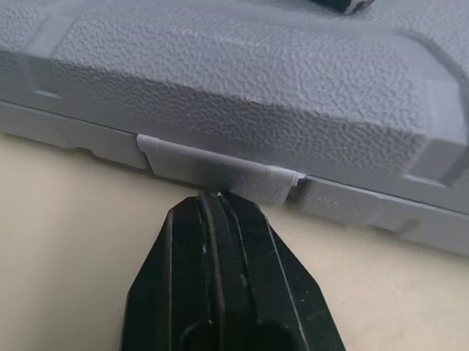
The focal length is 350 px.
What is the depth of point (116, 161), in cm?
10.2
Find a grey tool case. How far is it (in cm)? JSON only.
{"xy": [170, 62], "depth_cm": 7.1}
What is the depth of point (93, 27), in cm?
7.7
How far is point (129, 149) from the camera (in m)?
0.093
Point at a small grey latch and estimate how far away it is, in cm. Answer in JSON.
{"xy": [264, 183], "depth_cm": 8.3}
